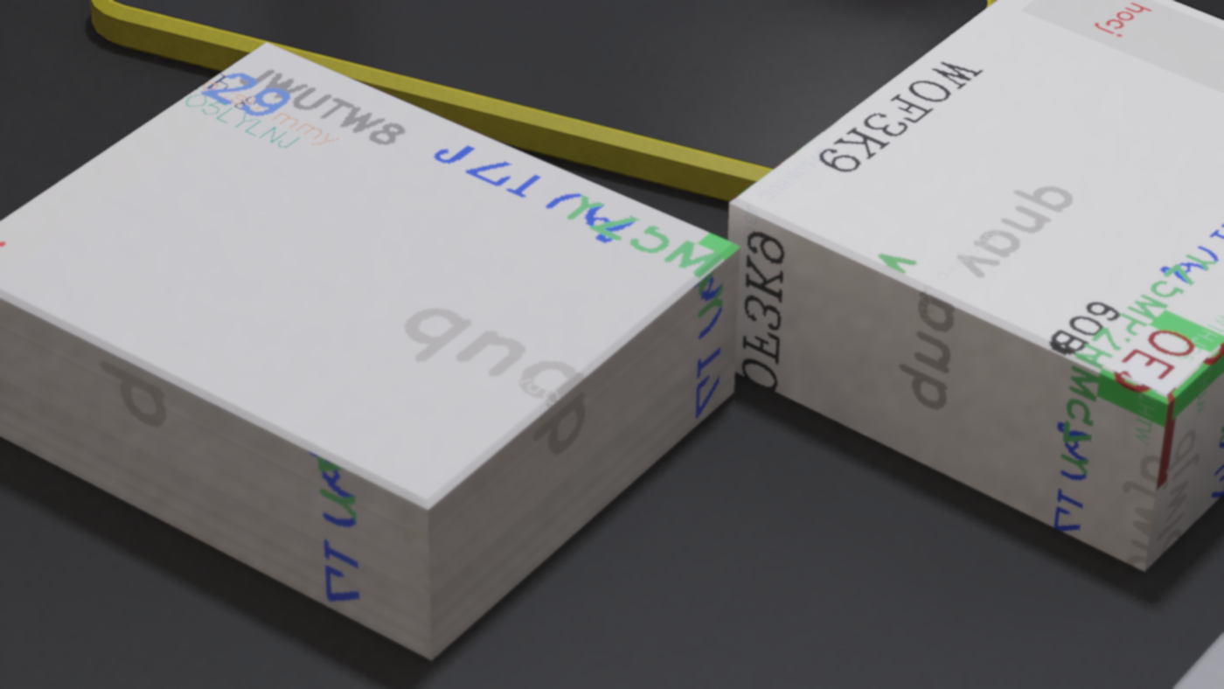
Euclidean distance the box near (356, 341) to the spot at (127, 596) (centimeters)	4.6
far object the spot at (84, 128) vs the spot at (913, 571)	spot at (84, 128)
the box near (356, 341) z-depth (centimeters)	47.9
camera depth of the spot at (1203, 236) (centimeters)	49.5
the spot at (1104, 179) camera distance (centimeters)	50.6
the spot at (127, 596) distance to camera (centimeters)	47.9
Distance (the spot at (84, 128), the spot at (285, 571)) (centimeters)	11.7
